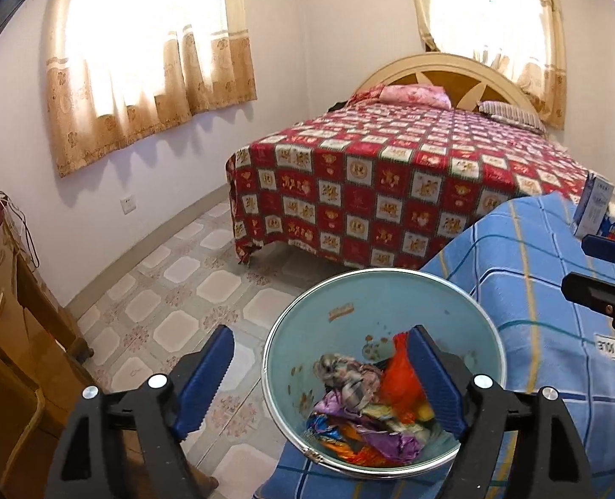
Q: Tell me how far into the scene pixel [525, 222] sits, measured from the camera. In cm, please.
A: 31.5 centimeters
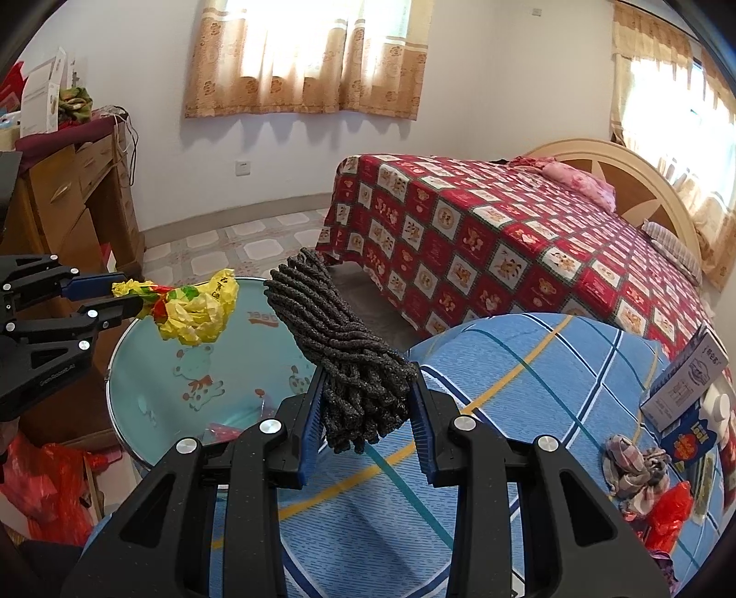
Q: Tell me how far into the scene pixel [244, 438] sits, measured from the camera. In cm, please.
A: 6.5 centimeters
